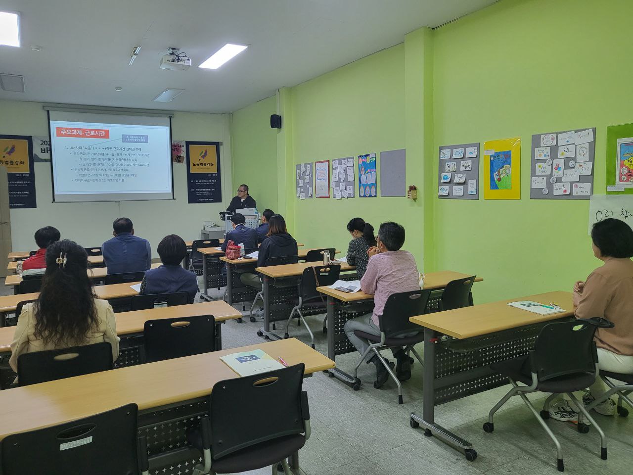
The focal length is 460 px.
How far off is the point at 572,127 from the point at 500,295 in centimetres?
163

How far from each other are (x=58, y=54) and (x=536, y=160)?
219 inches

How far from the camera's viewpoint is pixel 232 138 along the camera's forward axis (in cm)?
1021

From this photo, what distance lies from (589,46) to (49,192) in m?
8.90

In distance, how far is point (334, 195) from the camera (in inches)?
268

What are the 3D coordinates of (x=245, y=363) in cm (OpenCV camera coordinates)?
(-31, 55, 200)

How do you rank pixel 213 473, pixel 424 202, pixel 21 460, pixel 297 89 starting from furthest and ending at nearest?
1. pixel 297 89
2. pixel 424 202
3. pixel 213 473
4. pixel 21 460

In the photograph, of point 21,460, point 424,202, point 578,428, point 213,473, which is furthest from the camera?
point 424,202

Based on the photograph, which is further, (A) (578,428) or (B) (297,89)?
(B) (297,89)

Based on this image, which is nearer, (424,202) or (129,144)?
(424,202)

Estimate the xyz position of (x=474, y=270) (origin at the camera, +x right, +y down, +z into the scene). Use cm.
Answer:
(161, 34, 466)

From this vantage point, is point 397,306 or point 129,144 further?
point 129,144

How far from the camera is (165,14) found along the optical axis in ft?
14.5

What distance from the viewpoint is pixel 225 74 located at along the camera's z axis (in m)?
6.71

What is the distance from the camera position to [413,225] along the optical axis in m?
5.23

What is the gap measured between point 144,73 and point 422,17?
4.11 m

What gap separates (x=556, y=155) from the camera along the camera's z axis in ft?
12.6

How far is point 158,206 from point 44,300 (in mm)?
7949

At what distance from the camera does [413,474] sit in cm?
236

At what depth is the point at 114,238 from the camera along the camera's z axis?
452cm

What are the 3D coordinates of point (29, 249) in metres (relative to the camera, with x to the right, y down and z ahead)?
(-5.43, 0.22, 8.63)

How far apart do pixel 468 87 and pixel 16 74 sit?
6120 mm

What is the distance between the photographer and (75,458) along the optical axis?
142cm
